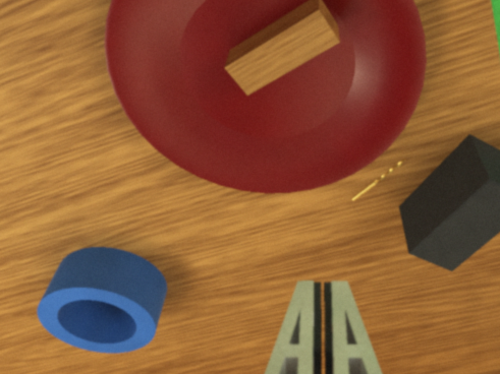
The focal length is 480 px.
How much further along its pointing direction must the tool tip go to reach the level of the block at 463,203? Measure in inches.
Around 7 in

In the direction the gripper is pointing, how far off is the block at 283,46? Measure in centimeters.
Around 21 cm

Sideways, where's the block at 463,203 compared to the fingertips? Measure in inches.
Right 4 in

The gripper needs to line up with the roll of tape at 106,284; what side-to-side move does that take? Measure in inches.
Left 8 in

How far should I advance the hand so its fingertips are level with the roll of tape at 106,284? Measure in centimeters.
Around 20 cm

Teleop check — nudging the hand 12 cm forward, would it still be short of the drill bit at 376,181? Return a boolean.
True

